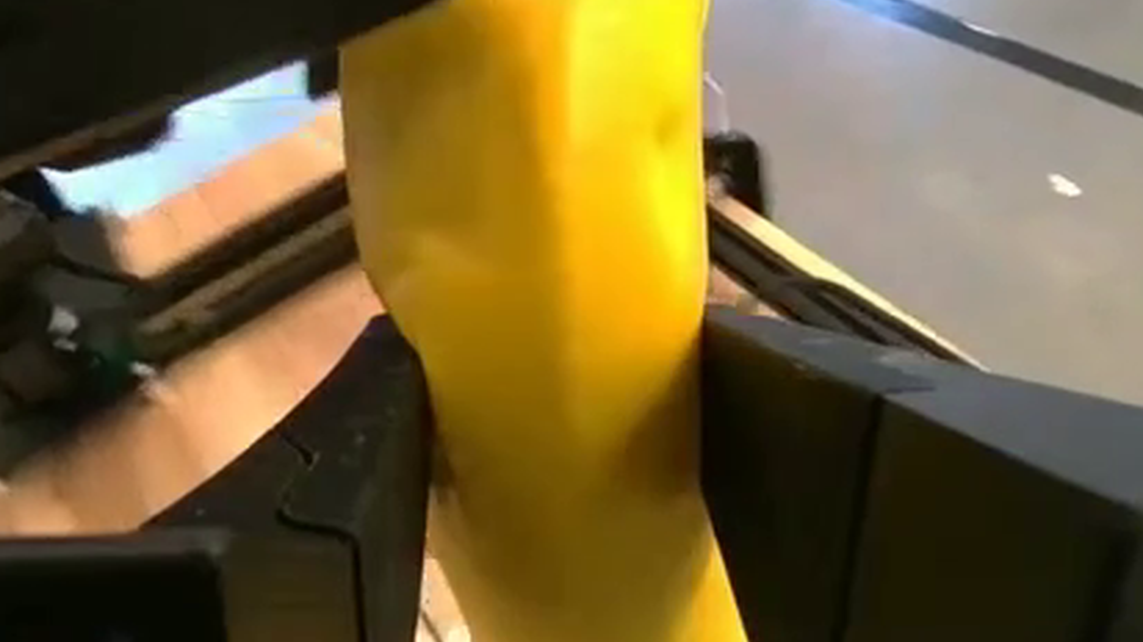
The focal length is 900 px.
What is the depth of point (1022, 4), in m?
2.032
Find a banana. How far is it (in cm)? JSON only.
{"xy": [549, 112], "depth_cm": 8.7}
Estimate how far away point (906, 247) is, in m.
1.588
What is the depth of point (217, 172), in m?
0.725
